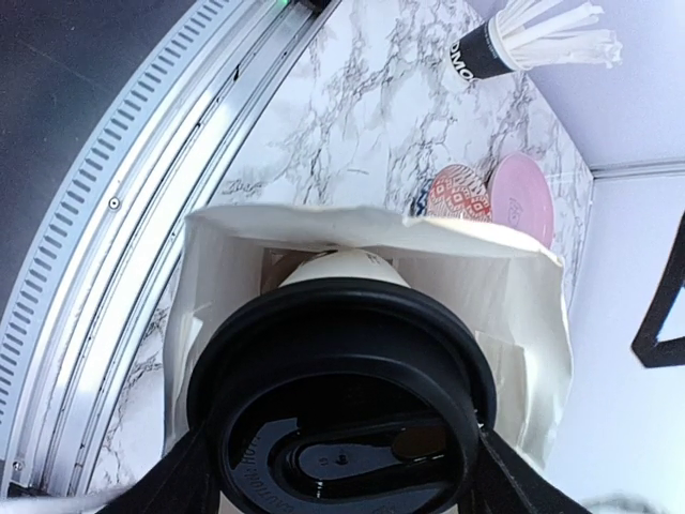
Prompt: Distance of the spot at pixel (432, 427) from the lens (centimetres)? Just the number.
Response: 7.4

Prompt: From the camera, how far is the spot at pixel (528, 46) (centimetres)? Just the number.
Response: 38.3

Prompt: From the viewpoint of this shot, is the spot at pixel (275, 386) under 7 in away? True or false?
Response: true

